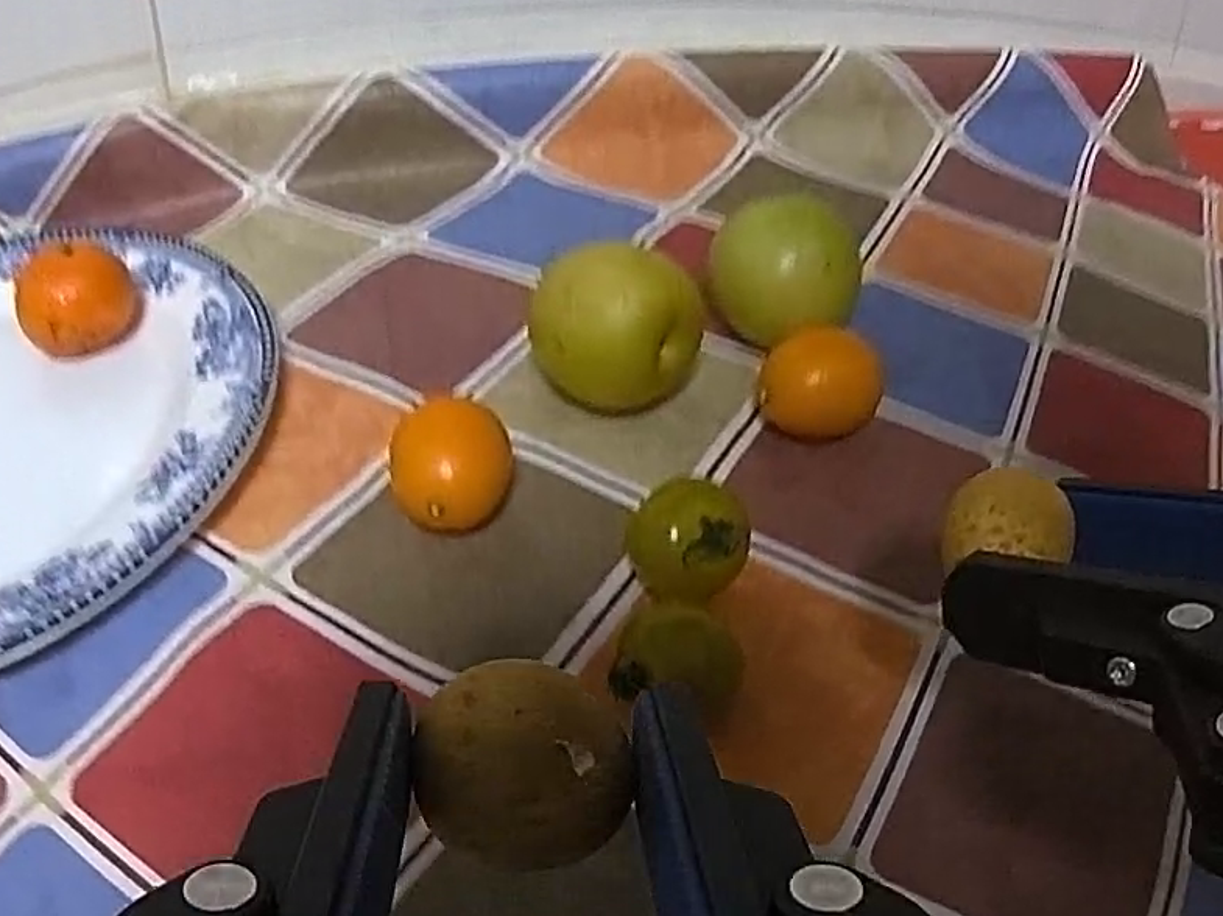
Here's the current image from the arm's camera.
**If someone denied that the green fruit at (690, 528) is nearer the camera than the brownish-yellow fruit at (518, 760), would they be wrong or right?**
Right

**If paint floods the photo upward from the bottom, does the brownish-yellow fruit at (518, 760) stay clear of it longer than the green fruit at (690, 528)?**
No

